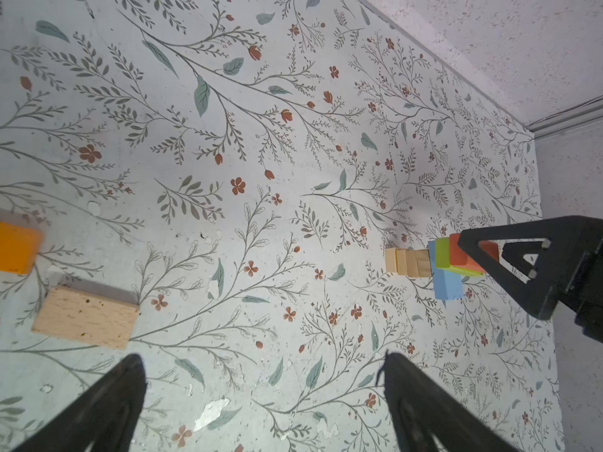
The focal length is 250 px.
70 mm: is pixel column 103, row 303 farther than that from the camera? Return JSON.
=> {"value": true}
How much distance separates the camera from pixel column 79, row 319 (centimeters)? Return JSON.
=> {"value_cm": 16.1}
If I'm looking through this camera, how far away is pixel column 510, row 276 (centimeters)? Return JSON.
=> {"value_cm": 21.4}
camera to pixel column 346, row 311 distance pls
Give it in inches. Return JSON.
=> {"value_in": 12.2}
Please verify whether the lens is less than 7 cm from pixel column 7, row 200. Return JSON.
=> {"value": false}
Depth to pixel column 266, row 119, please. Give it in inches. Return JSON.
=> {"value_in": 11.1}
